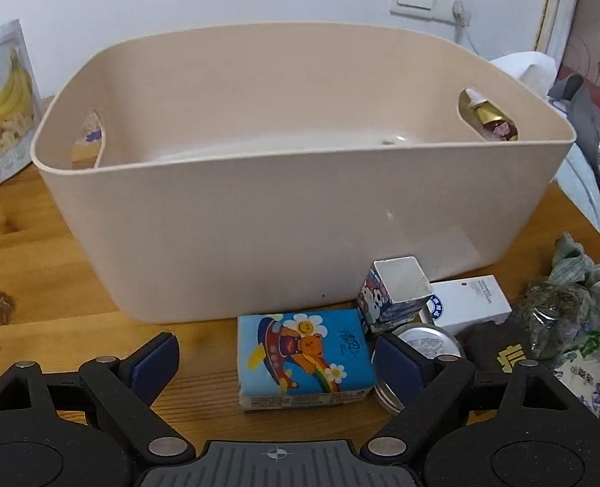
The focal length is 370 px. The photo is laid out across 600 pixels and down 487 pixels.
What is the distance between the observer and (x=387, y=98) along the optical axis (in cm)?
32.9

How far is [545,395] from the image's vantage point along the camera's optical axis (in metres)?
0.075

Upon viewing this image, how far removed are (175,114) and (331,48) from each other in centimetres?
14.4

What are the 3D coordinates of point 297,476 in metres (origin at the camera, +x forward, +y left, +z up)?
(0.053, 0.000, -0.039)

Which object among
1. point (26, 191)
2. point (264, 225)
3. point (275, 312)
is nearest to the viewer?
point (264, 225)

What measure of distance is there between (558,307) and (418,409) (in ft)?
0.550

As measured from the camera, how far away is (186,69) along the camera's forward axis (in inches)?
10.46

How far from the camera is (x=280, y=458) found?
57mm

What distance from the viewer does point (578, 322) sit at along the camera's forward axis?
161 mm

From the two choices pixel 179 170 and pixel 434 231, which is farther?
pixel 434 231

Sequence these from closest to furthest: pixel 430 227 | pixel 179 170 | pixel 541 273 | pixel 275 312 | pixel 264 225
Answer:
pixel 179 170 → pixel 264 225 → pixel 430 227 → pixel 275 312 → pixel 541 273

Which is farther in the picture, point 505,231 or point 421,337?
point 505,231

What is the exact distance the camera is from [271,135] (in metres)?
0.328

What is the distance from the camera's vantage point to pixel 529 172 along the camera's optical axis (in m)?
0.161

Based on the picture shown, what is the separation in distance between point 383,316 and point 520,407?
109mm

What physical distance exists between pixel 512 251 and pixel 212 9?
1.576ft

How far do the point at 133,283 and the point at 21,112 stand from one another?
0.946 feet

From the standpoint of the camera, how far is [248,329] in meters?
0.178

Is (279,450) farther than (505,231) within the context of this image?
No

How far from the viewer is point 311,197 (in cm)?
13.6

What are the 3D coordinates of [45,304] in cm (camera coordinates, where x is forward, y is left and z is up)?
(20.0, 16.7, -4.0)

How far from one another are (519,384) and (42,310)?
254 mm

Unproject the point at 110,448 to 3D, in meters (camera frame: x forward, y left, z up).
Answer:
(0.054, 0.034, -0.038)
